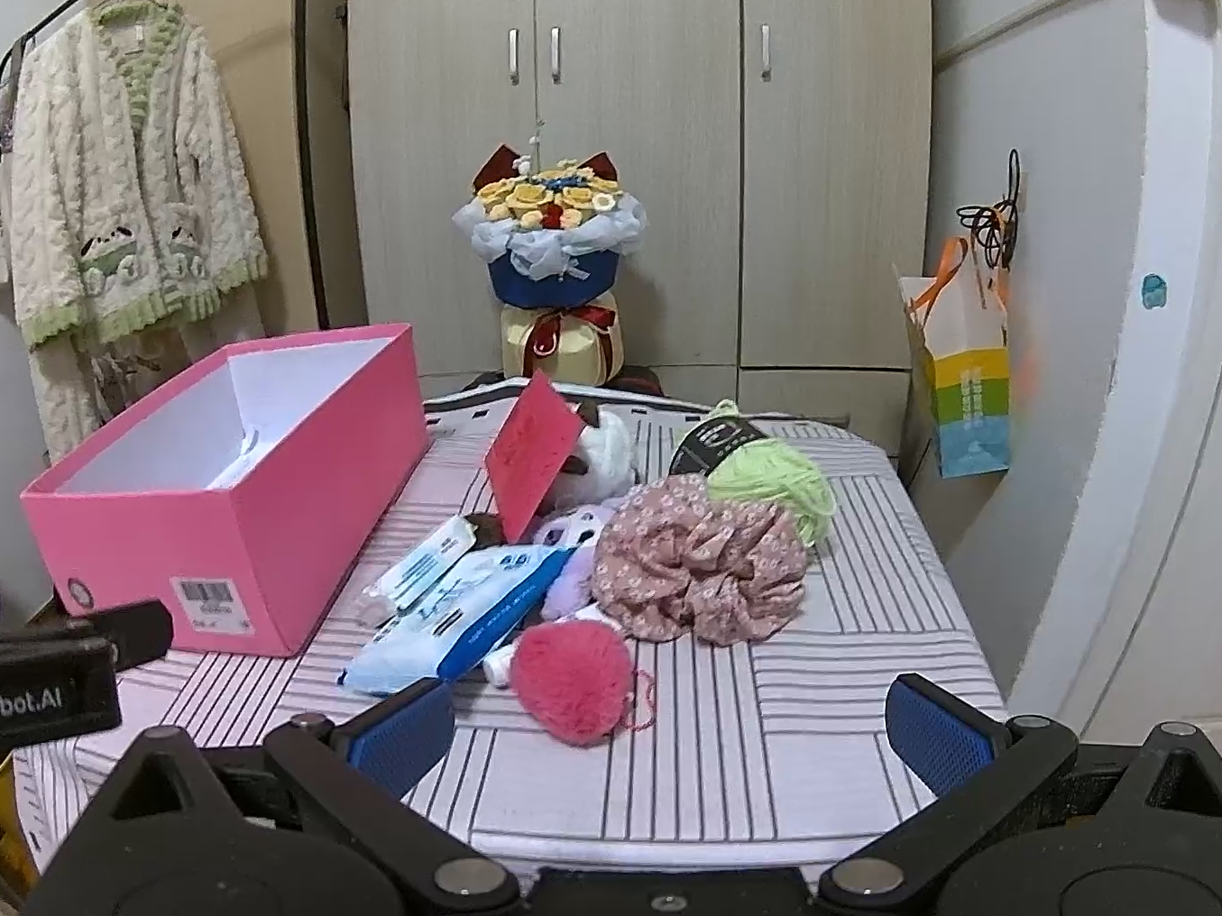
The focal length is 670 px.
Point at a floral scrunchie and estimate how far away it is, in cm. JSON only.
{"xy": [704, 565], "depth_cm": 33.8}
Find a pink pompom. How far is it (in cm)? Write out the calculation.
Pixel: (574, 682)
Edges: (572, 619), (572, 746)
Span in the image = 746 - 619 = 127 px
Actual span: about 5.8 cm
Distance from the camera = focal length * actual span / span in the image = 670 * 5.8 / 127 = 30.6 cm
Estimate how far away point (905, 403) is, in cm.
124.7
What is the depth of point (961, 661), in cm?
34.1
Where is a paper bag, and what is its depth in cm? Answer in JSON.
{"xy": [966, 394], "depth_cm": 77.1}
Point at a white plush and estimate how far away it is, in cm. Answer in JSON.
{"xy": [605, 453], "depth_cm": 42.6}
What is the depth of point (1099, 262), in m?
0.560
